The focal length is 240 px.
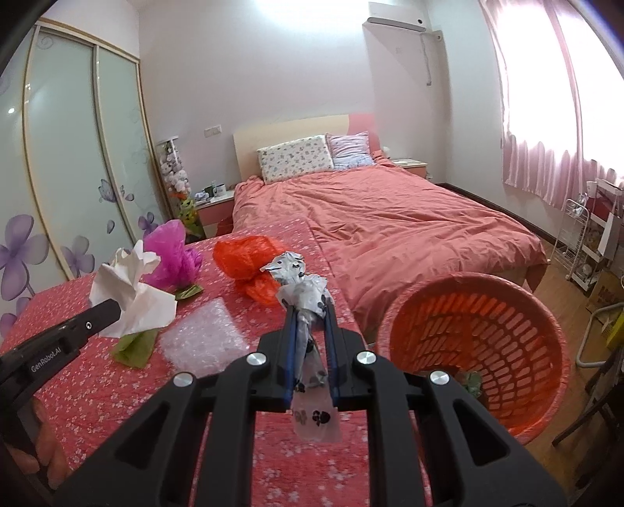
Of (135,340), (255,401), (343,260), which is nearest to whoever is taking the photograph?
(255,401)

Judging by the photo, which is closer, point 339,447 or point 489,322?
point 339,447

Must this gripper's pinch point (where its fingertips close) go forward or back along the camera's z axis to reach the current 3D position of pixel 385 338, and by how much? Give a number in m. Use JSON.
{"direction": "forward", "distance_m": 0.130}

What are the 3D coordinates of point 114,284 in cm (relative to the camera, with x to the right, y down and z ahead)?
(-16.0, 2.4, 14.5)

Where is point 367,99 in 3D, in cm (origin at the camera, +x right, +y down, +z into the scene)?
(62.5, -171.6, 218.1)

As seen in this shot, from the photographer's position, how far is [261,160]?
206.7cm

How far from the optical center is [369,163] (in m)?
2.165

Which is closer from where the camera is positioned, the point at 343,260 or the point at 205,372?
the point at 205,372

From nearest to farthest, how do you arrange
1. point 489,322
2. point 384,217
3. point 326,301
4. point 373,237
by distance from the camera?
point 326,301 → point 489,322 → point 373,237 → point 384,217

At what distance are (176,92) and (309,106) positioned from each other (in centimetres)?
141.3

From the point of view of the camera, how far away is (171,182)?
1999 millimetres

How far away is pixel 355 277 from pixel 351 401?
0.684 meters

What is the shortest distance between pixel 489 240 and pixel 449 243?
202mm

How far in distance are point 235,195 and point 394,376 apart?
83.79 inches

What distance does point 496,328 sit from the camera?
0.999 ft

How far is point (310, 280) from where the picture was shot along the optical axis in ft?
0.426

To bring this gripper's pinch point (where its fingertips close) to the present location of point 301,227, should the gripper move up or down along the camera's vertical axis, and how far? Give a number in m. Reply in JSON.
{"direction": "up", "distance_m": 0.098}

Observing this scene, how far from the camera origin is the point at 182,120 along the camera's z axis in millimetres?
1890

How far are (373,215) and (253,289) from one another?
992 millimetres

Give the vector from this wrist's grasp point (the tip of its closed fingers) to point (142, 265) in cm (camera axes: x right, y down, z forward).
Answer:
(-13.7, -2.8, 2.9)

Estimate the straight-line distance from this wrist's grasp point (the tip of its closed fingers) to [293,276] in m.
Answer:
0.031

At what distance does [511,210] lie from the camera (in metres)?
1.861

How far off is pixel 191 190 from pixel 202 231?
1.557 ft

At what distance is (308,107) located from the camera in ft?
6.957

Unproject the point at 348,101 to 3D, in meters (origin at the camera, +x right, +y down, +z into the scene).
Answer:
(0.399, -1.638, 2.165)

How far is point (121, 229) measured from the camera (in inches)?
54.59

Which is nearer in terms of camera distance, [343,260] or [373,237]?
[343,260]
